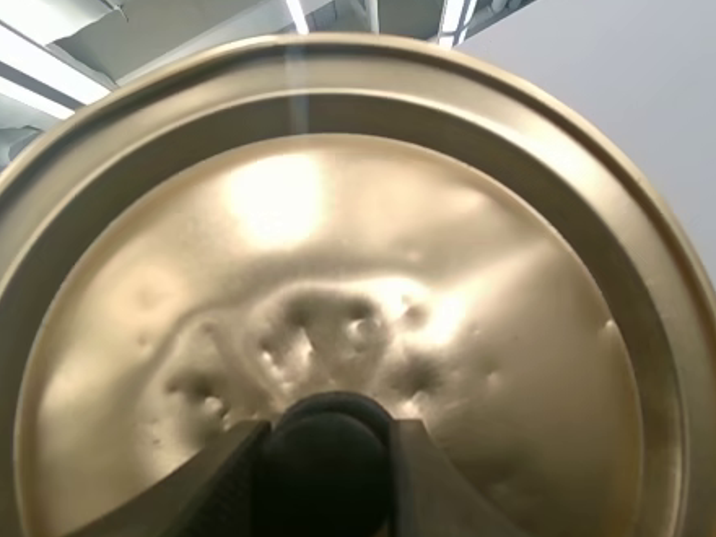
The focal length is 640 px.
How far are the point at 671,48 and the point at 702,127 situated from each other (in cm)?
6.8

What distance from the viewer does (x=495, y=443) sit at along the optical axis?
0.457ft

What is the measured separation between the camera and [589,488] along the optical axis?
13.8cm

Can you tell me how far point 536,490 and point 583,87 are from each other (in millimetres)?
418

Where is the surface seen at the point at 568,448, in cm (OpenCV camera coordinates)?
(4.8, 4.1, 13.9)

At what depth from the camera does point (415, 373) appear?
0.14 metres

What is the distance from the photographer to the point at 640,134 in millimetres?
468

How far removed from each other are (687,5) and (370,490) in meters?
0.50

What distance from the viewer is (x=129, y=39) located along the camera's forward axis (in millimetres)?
3229

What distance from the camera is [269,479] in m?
0.12

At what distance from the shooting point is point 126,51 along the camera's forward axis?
329.2cm

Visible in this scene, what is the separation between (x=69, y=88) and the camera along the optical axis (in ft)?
7.39

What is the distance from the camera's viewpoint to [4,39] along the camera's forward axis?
1.92 meters

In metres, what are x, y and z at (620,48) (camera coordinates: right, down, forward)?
(0.204, -0.171, 0.482)

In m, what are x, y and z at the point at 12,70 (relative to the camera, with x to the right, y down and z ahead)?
(-1.045, -0.598, 1.992)
